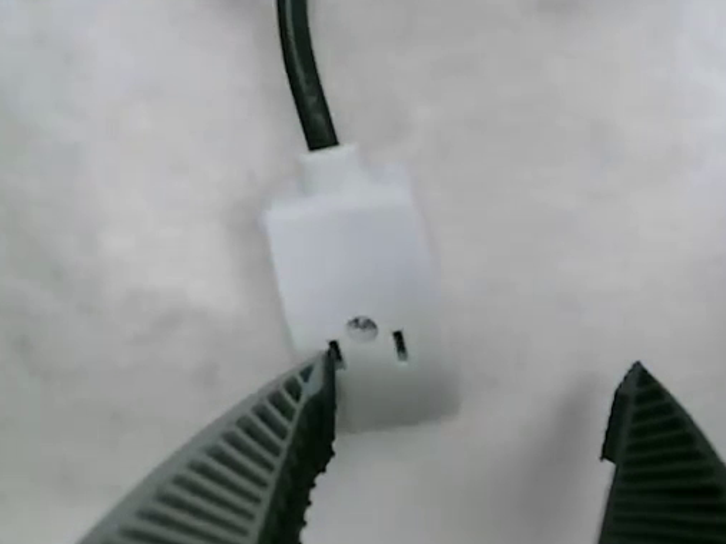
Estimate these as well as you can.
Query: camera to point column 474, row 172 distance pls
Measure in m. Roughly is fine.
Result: It's 0.12 metres away.
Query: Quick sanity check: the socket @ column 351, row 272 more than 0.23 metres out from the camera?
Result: no
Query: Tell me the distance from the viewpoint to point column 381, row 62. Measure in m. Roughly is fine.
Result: 0.11 metres, roughly.
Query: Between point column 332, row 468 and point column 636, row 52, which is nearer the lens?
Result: Point column 636, row 52, I think.
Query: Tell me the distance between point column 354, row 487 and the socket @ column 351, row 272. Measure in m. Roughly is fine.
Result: Around 0.06 metres.
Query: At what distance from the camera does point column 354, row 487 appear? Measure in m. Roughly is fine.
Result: Close to 0.16 metres.
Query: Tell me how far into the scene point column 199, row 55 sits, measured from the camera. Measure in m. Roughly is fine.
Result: 0.12 metres, roughly.
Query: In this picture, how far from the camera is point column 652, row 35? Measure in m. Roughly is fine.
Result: Looks like 0.11 metres.
